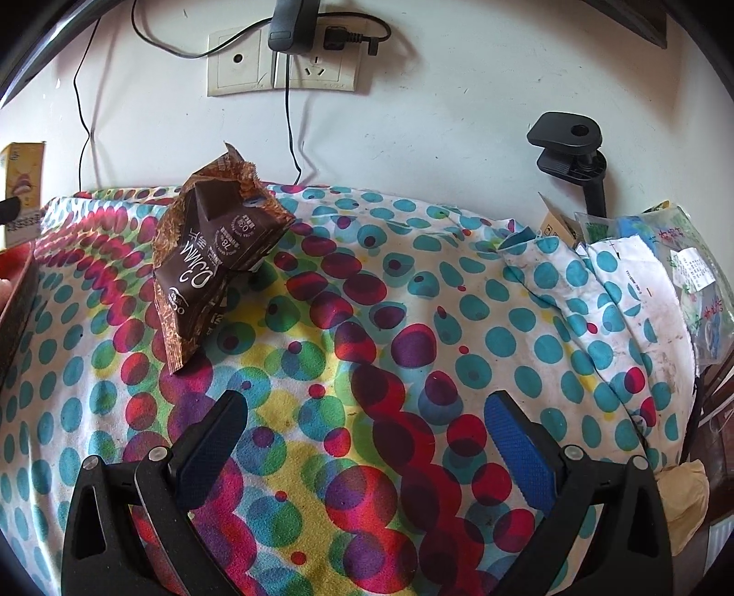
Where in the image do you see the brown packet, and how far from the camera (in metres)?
[216, 266], 0.130 metres

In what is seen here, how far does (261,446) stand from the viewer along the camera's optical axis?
11.5cm

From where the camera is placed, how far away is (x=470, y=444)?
0.125 metres

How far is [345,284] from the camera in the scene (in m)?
0.193

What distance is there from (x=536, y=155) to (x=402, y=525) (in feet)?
1.165

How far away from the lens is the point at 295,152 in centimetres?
27.6

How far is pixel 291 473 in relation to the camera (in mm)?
108

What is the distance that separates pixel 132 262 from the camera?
18.8cm

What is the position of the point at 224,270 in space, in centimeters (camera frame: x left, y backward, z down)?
(7.1, -13.0, -2.1)

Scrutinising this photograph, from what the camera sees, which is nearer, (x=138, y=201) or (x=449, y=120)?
(x=449, y=120)

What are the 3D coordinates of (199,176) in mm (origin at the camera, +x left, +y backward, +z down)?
(95, -128, -77)

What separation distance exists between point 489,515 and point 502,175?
32.0 centimetres

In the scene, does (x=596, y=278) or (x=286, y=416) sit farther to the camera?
(x=596, y=278)

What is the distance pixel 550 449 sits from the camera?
64mm

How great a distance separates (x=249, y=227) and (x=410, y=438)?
12.3 centimetres

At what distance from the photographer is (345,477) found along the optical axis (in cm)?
10.9

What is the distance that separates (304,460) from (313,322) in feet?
0.260

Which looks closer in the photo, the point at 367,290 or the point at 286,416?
the point at 286,416
